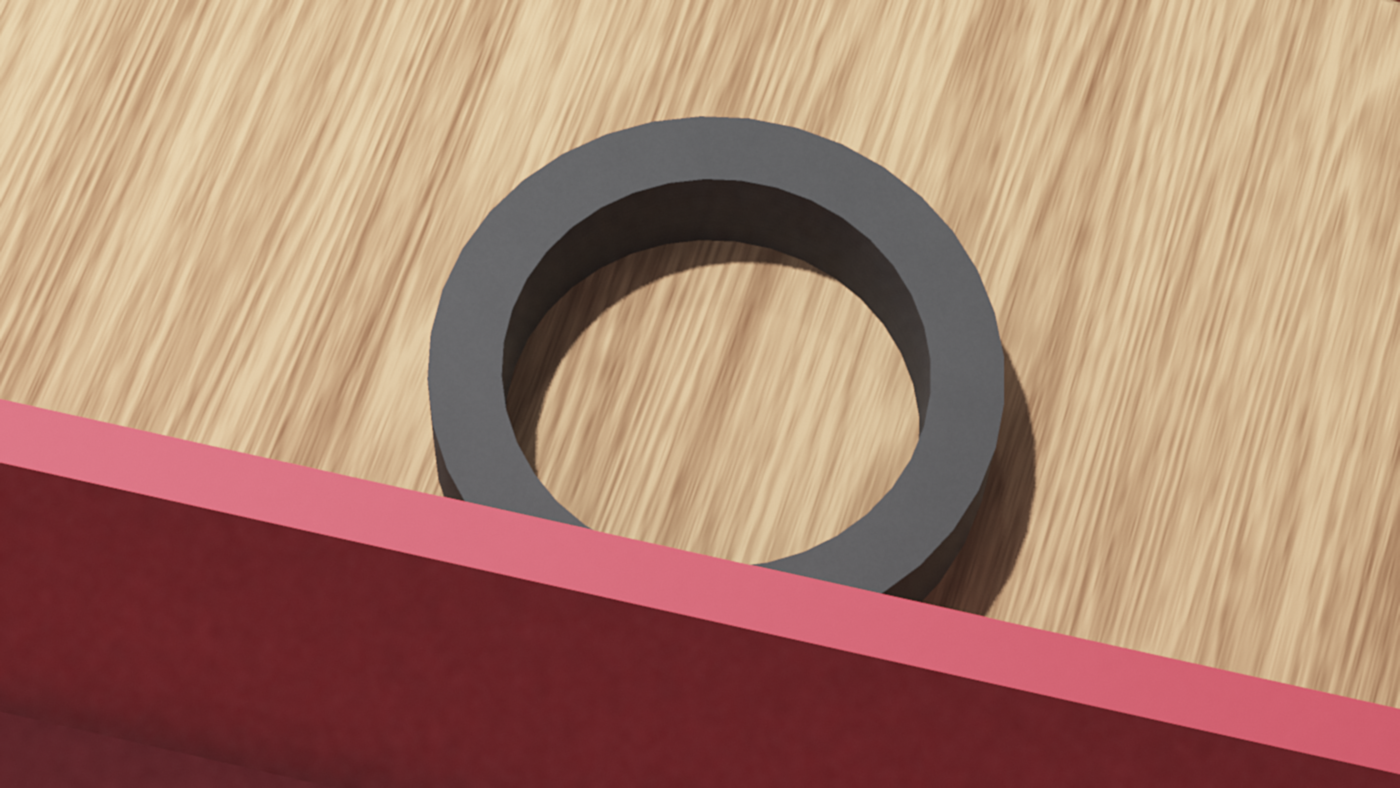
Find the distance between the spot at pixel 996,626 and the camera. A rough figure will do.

48 centimetres.

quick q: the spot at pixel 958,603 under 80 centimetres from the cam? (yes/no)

Yes.

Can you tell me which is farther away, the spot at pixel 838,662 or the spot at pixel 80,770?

The spot at pixel 80,770.

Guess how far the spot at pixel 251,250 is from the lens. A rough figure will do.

64 centimetres.

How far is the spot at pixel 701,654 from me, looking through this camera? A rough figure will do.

50 centimetres.

